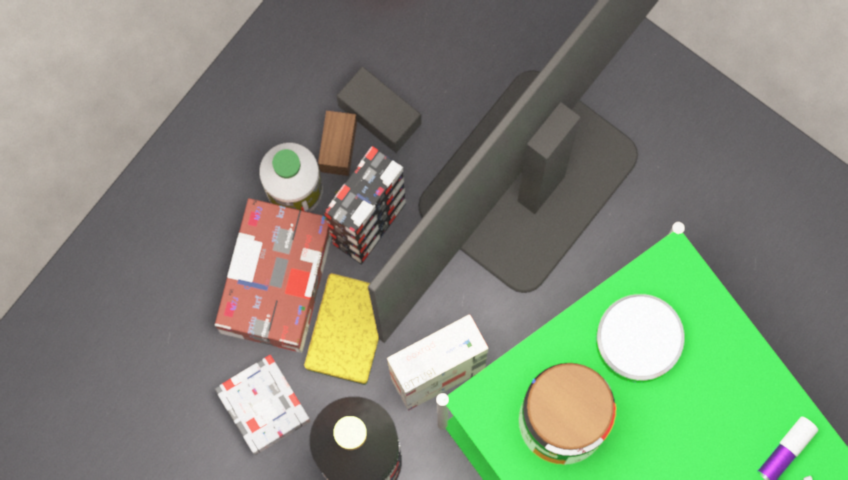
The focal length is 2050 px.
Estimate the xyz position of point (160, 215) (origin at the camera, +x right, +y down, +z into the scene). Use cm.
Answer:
(-29.8, -2.8, 231.7)

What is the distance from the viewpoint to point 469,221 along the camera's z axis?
2.071 meters

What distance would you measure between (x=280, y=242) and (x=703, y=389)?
0.506 meters

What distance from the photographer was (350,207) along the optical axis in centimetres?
212.8

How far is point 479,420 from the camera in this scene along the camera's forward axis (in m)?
2.029

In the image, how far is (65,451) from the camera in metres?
2.267

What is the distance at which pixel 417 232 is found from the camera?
6.013 ft

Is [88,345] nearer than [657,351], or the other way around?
[657,351]

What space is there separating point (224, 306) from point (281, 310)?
2.46 inches

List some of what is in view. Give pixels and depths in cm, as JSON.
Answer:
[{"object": "sponge", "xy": [344, 332], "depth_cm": 226.4}, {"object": "block", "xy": [379, 109], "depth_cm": 229.1}]

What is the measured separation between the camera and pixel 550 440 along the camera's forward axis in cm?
189.3

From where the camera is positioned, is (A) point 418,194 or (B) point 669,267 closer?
(B) point 669,267

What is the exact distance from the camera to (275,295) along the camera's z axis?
223.5cm

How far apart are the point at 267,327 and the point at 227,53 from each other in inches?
13.34

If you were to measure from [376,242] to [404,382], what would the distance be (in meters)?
0.245

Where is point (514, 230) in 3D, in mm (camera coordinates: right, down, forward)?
(102, -11, 2300)

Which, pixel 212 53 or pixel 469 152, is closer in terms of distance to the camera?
pixel 469 152

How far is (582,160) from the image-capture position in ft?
7.596
